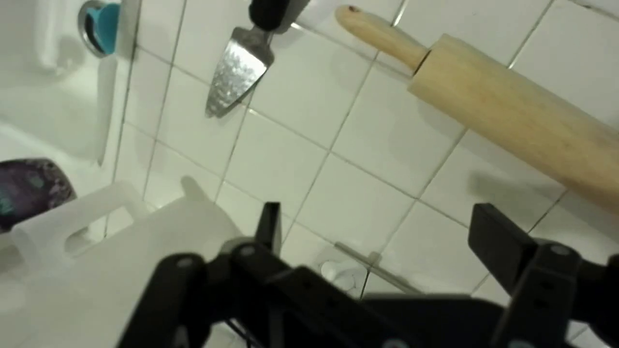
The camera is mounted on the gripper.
The camera is separated from the black-handled server at (239,72) by forty-two centimetres.
Looking at the rolling pin at (512,111) and the spot at (198,161), the camera sits closer to the rolling pin at (512,111).
In camera coordinates, the spot at (489,86) has a depth of twenty-nine centimetres.
Depth-wise, the spot at (91,131) exceeds the spot at (349,263) by fourteen centimetres.
Going straight from the rolling pin at (512,111) to the black-handled server at (239,72) covers twenty-nine centimetres.
The spot at (472,268) is at a depth of forty-one centimetres.
